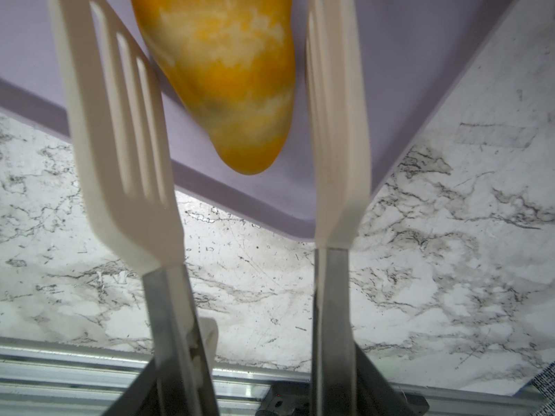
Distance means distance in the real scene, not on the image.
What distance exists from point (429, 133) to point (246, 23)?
12.8cm

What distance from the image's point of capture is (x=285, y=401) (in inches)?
9.47

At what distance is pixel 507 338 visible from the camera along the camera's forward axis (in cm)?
27.1

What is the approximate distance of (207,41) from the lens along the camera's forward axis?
0.076 meters

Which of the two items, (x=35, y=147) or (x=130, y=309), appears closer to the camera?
(x=35, y=147)

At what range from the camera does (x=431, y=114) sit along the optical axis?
0.128 metres

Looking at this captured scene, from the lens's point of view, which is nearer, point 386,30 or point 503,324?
point 386,30

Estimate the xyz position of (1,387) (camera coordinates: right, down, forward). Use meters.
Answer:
(-0.231, 0.141, 0.183)

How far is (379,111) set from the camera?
0.134 m

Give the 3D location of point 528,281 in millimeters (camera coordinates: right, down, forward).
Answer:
(229, 62, 233)

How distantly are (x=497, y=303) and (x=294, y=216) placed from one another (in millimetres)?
230

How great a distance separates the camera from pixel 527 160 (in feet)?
0.563

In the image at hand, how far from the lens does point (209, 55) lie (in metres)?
0.078

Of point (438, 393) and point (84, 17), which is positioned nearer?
point (84, 17)

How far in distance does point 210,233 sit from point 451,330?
0.256 metres

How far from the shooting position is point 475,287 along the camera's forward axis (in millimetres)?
224

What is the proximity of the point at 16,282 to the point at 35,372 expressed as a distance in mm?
93
